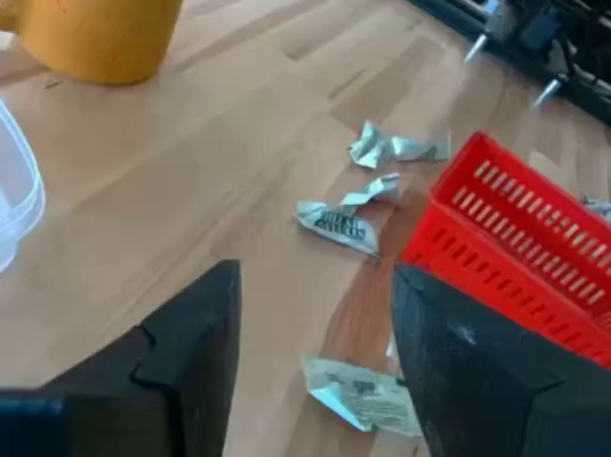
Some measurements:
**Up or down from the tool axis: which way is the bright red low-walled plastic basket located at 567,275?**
down

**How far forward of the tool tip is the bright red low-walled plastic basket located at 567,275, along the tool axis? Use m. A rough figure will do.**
~0.22 m

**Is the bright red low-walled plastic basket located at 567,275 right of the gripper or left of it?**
right

